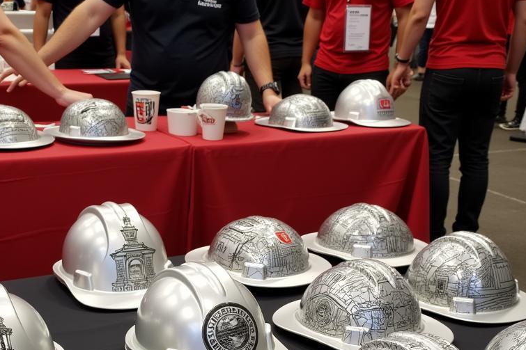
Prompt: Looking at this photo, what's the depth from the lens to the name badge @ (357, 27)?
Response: 11.6 ft.

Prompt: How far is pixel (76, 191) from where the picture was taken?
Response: 8.8 ft.

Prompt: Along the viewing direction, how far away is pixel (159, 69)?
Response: 10.2 ft.

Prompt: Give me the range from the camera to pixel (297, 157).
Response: 9.6 ft.

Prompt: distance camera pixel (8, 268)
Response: 8.9 ft.

